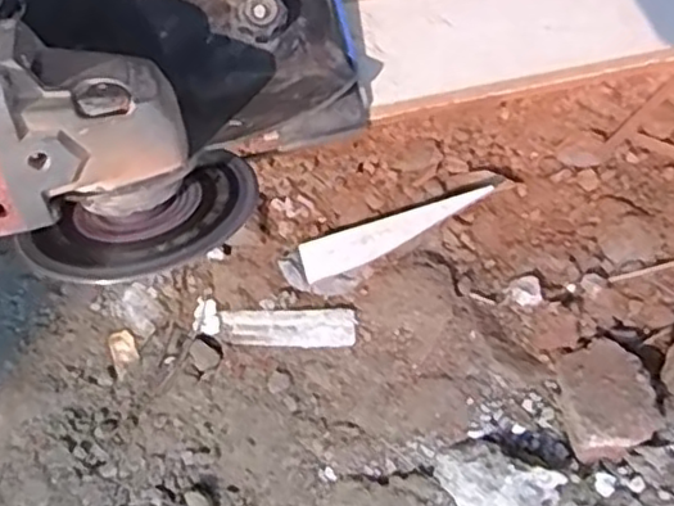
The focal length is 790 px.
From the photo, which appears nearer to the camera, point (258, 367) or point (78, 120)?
point (78, 120)

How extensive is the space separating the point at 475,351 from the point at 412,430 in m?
0.054

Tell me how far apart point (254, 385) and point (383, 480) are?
0.087 metres

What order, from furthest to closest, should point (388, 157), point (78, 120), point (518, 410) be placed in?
1. point (388, 157)
2. point (518, 410)
3. point (78, 120)

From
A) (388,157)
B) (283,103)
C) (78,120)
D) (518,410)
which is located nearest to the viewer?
(78,120)

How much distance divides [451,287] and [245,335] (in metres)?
0.118

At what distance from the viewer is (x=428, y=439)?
41.3 cm

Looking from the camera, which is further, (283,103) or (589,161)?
(589,161)

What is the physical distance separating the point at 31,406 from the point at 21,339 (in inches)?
1.55

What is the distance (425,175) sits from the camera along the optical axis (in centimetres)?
46.1

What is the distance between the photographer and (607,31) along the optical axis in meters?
0.367

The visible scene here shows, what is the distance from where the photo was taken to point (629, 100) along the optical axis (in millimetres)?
472

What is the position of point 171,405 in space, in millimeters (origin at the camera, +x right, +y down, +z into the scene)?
(-91, 84, 439)

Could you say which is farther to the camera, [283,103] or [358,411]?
[358,411]

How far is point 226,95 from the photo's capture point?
1.113 ft

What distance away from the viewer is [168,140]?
0.284 meters

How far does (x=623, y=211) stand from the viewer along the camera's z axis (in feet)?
1.490

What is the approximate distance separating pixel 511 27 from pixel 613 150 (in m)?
0.137

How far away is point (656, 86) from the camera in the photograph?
1.554 ft

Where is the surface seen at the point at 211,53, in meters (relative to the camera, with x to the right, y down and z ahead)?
(-0.055, -0.087, 0.346)

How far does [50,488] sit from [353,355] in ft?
0.574

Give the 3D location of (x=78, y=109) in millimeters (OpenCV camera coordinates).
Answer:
(-88, -49, 269)

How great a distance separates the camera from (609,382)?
0.406m
